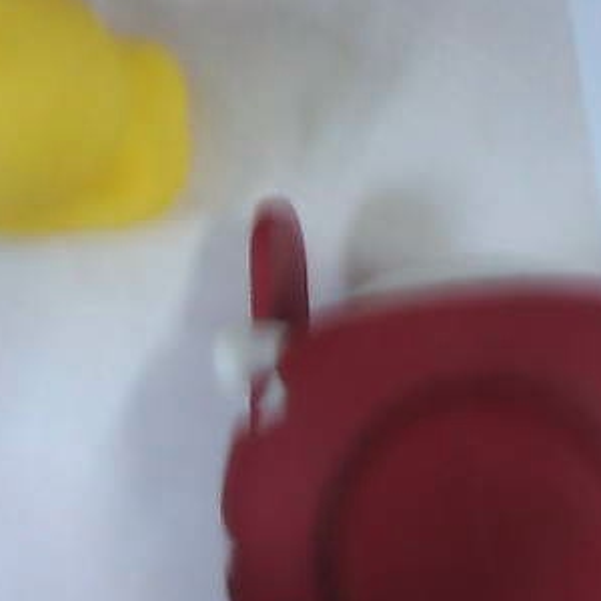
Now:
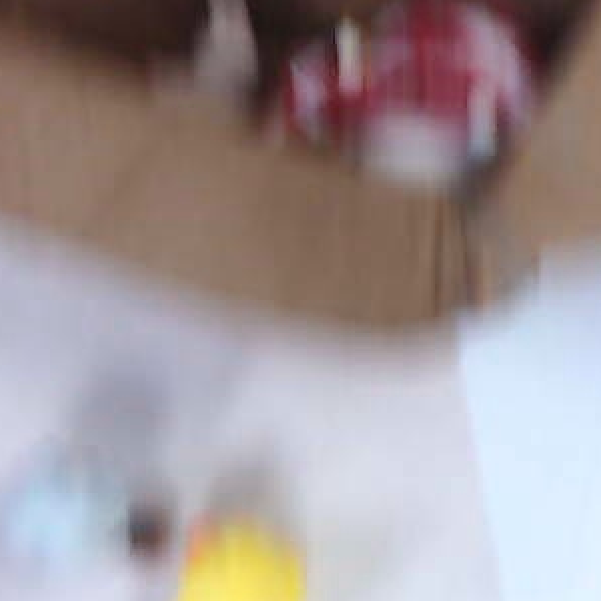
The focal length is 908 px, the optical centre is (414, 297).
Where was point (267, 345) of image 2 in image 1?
out of view
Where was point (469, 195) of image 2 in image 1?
out of view
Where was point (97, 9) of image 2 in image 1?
out of view
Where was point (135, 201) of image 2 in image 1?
out of view
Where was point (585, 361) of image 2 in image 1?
out of view
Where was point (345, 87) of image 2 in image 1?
out of view
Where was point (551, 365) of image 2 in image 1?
out of view
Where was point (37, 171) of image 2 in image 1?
out of view
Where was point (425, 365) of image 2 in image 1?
out of view
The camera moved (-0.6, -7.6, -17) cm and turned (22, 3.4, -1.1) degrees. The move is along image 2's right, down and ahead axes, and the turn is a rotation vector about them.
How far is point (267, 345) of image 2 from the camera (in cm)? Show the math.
Same point in image 1: out of view, so can't triangulate
Estimated depth ≈ 37.9 cm
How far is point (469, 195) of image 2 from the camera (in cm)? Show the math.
Same point in image 1: out of view, so can't triangulate
Estimated depth ≈ 25.5 cm
